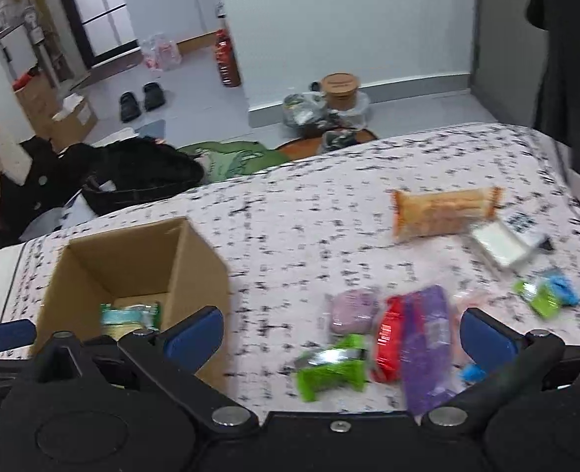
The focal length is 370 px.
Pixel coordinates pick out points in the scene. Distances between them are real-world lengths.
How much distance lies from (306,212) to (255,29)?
1.064 meters

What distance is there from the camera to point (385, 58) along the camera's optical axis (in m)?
1.269

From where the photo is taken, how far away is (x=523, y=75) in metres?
0.945

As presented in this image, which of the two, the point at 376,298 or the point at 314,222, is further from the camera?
the point at 314,222

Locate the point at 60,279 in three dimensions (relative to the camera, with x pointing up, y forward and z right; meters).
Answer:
(-0.045, 0.315, -0.230)

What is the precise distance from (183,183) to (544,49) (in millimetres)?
1186

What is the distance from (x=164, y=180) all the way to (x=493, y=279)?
3.325 ft

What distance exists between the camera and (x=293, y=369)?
300 mm

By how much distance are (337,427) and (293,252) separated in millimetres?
322

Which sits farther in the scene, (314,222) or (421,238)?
(314,222)

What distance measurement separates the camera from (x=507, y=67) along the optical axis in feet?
3.351

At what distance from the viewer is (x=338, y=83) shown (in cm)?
120.8

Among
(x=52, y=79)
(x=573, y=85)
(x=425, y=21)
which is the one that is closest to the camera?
(x=573, y=85)

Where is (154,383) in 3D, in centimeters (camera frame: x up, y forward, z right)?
(-3.1, 7.0, -2.9)

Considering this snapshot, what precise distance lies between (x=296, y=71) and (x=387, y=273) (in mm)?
1176

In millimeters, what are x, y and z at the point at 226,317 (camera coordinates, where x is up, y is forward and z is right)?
(-73, 326, -58)

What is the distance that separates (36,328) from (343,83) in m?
1.187

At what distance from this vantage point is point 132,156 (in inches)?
43.07

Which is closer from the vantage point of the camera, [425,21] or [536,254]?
[536,254]

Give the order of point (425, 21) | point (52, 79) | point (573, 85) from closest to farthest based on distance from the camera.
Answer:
1. point (573, 85)
2. point (425, 21)
3. point (52, 79)

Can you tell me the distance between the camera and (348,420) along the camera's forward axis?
0.057 meters

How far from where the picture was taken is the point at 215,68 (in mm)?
1921

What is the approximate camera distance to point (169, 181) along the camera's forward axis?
110.6cm
